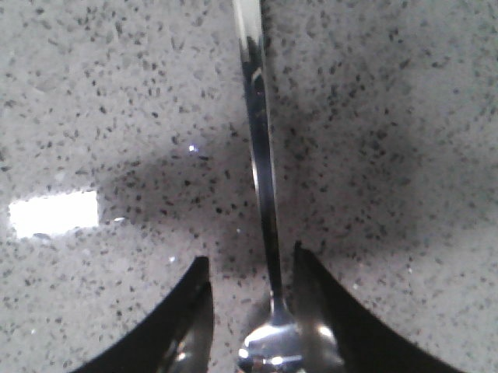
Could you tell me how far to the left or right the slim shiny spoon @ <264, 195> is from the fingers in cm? 0.3 right
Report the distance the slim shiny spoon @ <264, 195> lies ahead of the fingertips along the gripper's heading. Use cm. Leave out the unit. 2.5
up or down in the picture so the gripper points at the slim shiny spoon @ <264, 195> up
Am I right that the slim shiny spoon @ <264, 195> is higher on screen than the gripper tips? yes
